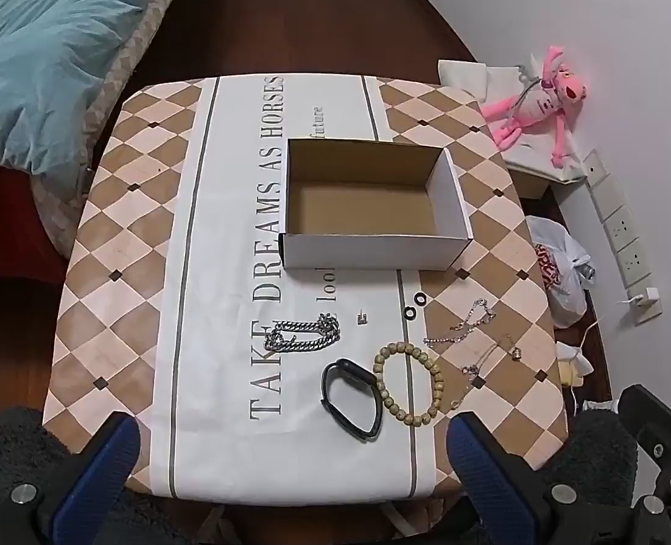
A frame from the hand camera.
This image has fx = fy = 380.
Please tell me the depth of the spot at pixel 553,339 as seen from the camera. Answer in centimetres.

~38.4 cm

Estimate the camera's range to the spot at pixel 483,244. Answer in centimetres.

~42.6 cm

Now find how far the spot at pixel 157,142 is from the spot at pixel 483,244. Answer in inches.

~17.4 in

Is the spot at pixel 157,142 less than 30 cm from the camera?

Nope

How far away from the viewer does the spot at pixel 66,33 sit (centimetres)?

~38.3 cm

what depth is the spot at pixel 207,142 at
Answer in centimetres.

~45.3 cm

